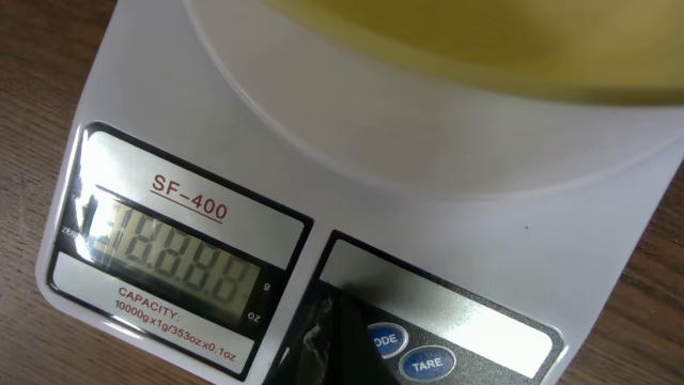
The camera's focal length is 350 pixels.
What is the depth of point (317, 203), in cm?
9.3
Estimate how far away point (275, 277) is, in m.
0.10
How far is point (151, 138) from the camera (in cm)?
9.5
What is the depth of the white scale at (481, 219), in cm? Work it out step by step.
True span ≈ 15.4 cm
Edge pixels: (66, 149), (611, 286)
Apparent span = √((611 - 66)² + (286 - 149)²) = 562 px
Depth = focal length · true span / apparent span = 350 · 15.4 / 562 = 9.6 cm
